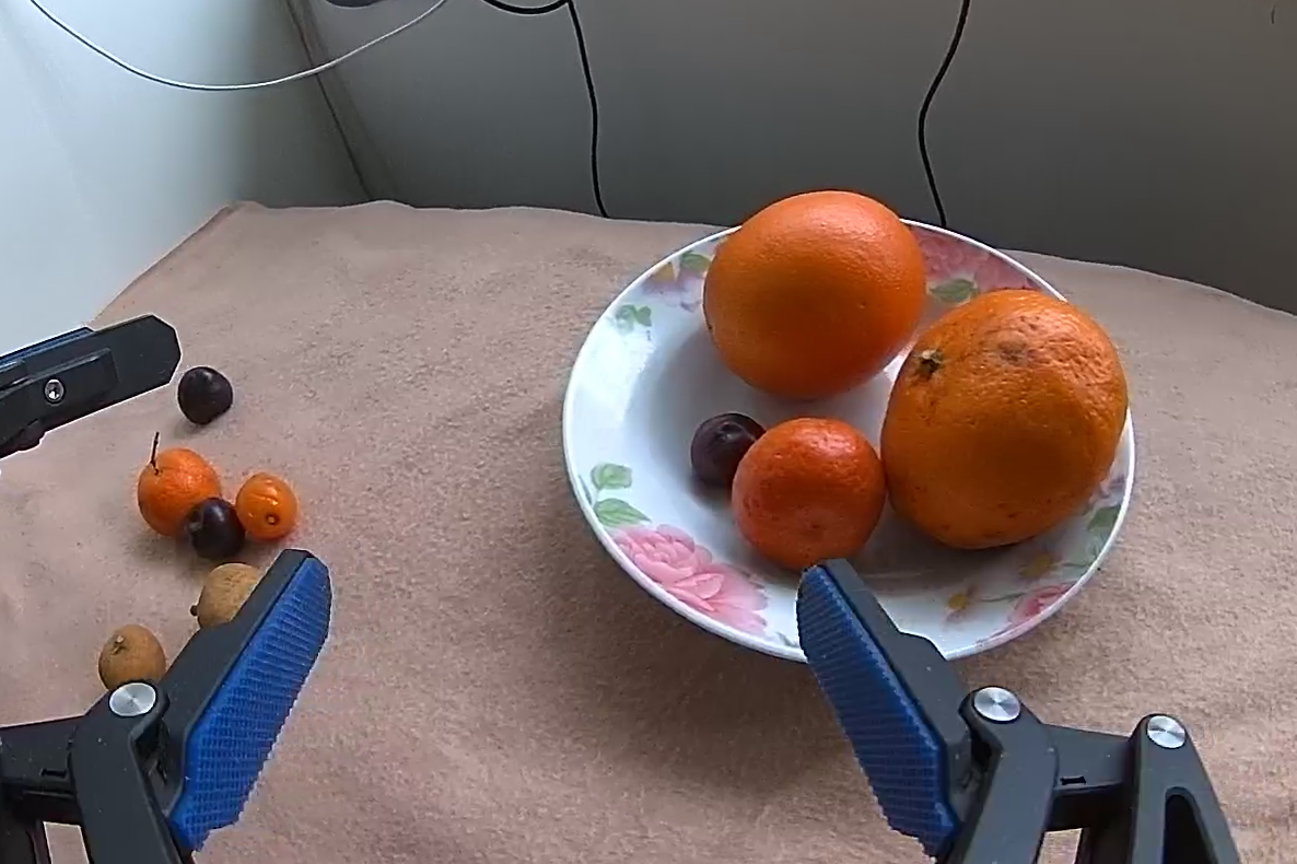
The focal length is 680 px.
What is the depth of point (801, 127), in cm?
38.6
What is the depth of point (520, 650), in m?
0.19
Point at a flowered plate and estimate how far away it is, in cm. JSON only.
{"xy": [649, 375], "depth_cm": 22.4}
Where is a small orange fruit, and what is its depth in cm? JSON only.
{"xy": [806, 493], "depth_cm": 15.6}
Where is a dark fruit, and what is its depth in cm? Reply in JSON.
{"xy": [721, 439], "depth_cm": 19.6}
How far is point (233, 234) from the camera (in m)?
0.45
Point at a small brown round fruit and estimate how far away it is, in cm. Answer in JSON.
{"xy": [131, 656], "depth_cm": 18.3}
